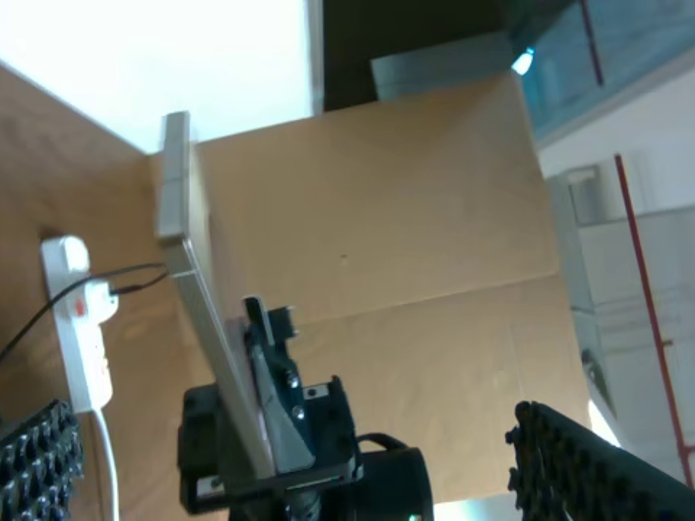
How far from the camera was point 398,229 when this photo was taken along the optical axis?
930mm

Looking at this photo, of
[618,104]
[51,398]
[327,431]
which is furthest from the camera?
[618,104]

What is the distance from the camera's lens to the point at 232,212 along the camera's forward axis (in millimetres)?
930

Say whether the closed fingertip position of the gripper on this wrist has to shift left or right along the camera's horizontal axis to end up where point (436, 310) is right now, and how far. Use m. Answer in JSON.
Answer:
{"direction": "right", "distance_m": 0.179}

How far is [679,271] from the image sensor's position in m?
2.851

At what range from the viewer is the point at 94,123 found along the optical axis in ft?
2.381

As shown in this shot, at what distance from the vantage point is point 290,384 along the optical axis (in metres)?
0.242

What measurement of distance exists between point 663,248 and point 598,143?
3.180 ft

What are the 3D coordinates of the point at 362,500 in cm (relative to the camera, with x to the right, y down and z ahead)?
(0.9, 14.9, 29.3)

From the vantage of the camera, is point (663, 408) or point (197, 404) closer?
point (197, 404)

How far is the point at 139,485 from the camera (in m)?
0.631

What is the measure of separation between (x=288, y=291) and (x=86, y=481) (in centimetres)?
49.7

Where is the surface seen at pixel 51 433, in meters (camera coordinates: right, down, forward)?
(-0.056, 0.033, 0.083)

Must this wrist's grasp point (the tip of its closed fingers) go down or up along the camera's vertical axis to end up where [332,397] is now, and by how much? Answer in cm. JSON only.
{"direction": "down", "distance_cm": 4.8}

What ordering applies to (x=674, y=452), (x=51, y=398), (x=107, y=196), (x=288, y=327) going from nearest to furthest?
(x=288, y=327) → (x=51, y=398) → (x=107, y=196) → (x=674, y=452)

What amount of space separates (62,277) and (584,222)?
10.215ft

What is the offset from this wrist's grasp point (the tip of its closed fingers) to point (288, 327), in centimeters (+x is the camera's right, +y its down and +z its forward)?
(-3.1, 1.1, 22.1)

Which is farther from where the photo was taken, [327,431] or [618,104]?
[618,104]

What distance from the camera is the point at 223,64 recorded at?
2.114ft

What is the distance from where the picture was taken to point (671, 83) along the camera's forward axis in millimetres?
1440

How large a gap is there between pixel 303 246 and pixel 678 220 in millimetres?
2767

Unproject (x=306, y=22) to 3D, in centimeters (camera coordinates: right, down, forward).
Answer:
(-5.4, -30.4, 59.6)

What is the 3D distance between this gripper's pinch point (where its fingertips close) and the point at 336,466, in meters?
0.154

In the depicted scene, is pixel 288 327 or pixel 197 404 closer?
pixel 197 404

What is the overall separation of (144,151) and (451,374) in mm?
752

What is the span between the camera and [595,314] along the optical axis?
2916mm

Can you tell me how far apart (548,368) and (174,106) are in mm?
832
